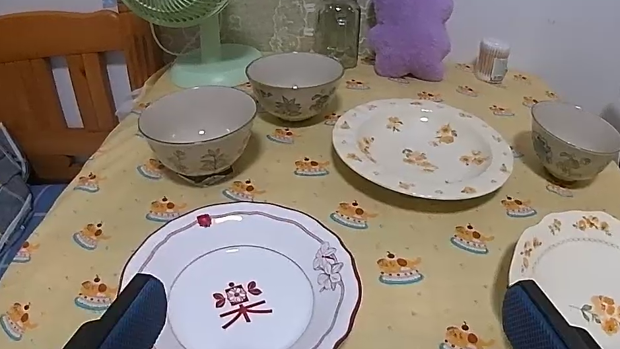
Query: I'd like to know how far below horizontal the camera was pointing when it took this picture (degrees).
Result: Roughly 36 deg
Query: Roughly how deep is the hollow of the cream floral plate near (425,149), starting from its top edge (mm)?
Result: Roughly 28 millimetres
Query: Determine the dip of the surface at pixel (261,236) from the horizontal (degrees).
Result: Roughly 46 deg
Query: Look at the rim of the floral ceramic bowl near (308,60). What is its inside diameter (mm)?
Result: Roughly 112 millimetres
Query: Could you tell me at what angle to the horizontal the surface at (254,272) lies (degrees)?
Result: Roughly 4 deg
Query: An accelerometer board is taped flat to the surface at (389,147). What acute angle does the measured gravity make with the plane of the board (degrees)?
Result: Roughly 78 deg
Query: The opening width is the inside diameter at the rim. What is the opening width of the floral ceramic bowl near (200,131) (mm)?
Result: Roughly 115 millimetres
